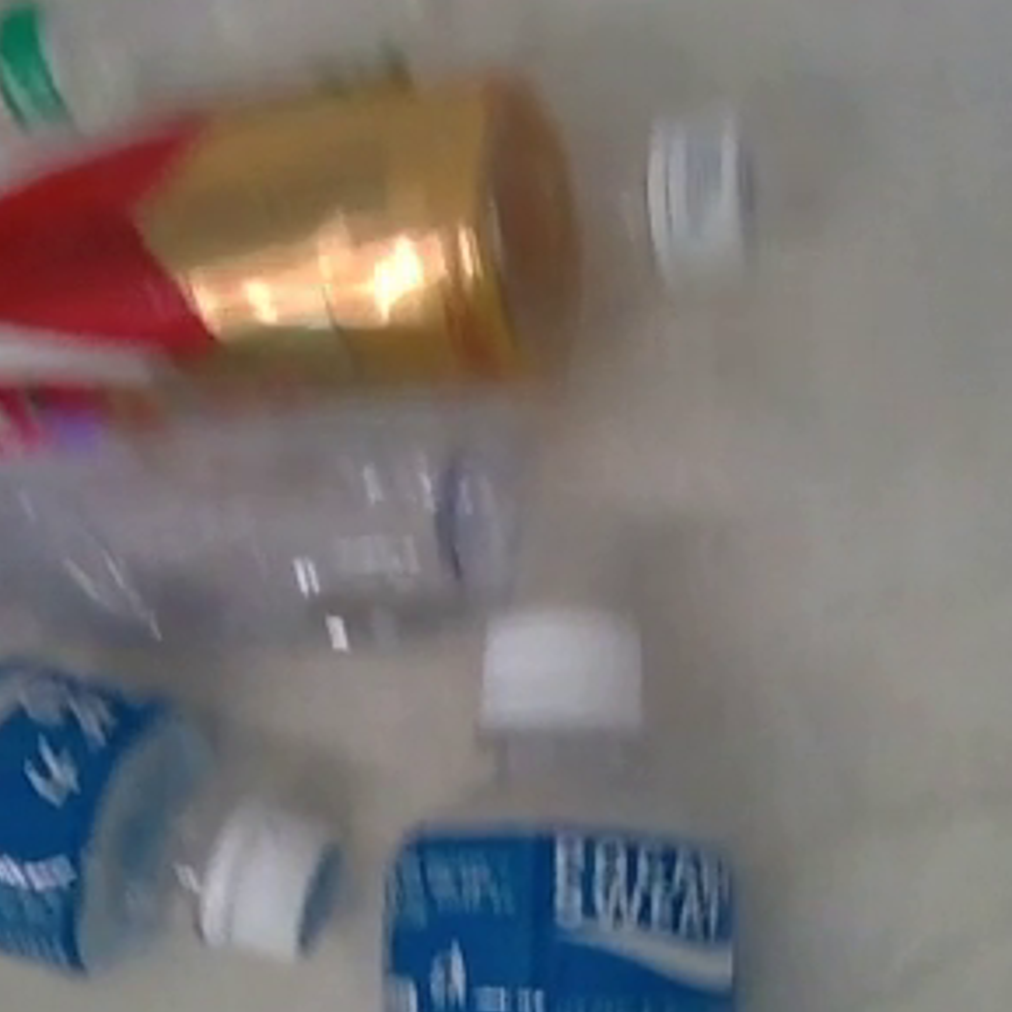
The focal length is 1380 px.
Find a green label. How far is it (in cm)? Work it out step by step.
Pixel: (29, 85)
Edge pixels: (8, 1), (38, 124)
Size in the image = √((38 - 8)² + (124 - 1)²) = 127 px
True size ≈ 3.1 cm
Depth = focal length · true size / size in the image = 1380 · 3.1 / 127 = 33.7 cm
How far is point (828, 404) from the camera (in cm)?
28.8
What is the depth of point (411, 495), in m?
0.280
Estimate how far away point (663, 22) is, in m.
0.328
